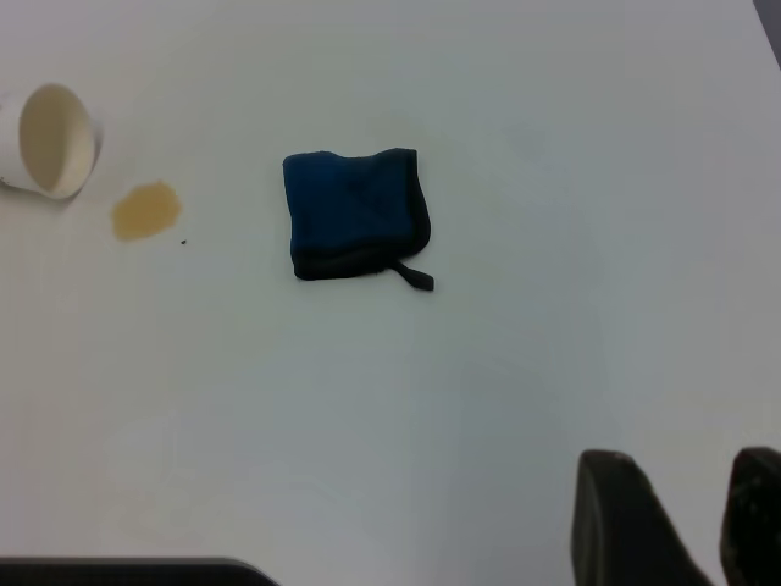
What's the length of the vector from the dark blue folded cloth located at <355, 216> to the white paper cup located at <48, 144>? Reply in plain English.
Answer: The Euclidean distance from the dark blue folded cloth located at <355, 216> to the white paper cup located at <48, 144> measures 25.8 cm.
